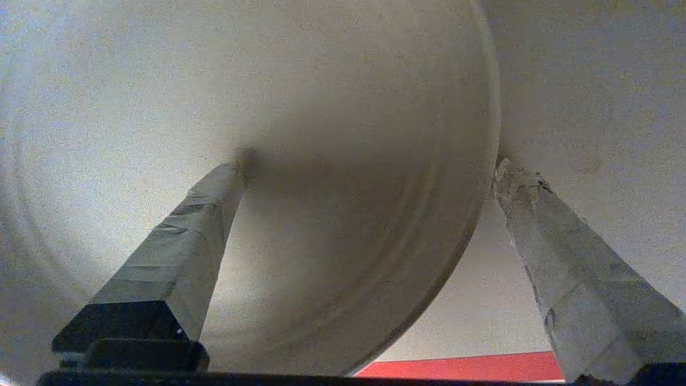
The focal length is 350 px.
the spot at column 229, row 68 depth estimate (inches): 5.6
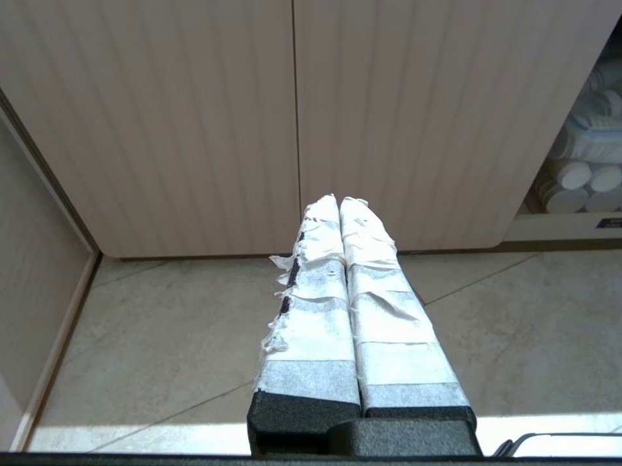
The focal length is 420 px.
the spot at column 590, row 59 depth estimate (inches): 23.0
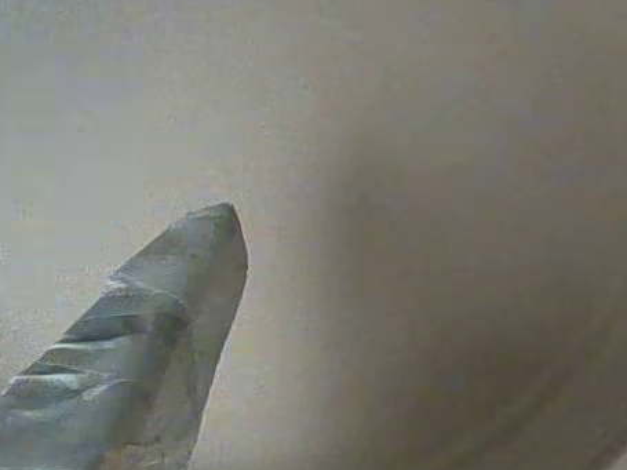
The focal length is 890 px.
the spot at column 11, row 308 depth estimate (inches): 7.4
